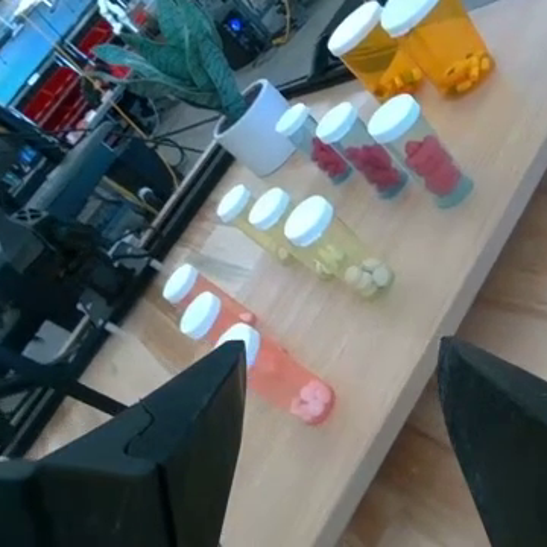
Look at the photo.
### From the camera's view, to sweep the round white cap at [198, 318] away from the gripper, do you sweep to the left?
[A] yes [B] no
A

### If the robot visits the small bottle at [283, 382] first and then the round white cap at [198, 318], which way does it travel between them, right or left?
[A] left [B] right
A

